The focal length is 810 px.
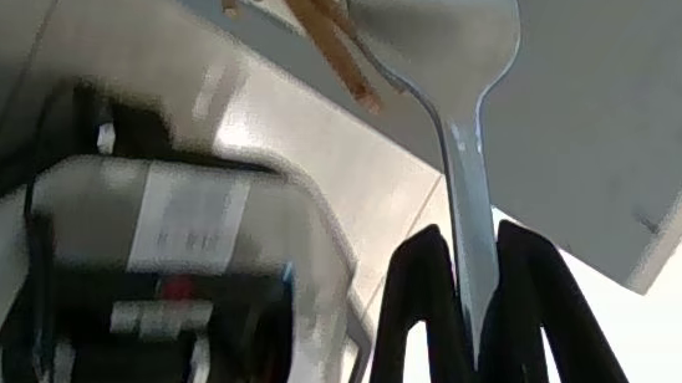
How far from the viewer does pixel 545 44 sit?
0.29 metres

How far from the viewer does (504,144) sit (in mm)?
297

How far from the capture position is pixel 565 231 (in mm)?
275

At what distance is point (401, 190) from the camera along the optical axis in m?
1.13

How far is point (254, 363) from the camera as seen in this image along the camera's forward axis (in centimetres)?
86.7

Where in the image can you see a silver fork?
(429,23)

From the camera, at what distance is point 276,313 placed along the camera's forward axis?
85.3 centimetres

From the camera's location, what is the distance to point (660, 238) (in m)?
0.26
